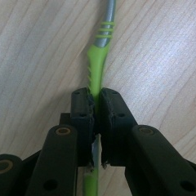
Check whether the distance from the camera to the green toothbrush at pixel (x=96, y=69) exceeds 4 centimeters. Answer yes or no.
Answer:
yes
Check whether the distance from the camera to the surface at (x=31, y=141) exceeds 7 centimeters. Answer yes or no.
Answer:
yes
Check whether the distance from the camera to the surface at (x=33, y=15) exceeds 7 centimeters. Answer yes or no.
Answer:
yes
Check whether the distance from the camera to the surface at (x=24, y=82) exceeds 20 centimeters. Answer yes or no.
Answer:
no
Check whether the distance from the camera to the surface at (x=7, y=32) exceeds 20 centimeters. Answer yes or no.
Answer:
no
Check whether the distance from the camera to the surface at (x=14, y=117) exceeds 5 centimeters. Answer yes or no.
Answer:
yes
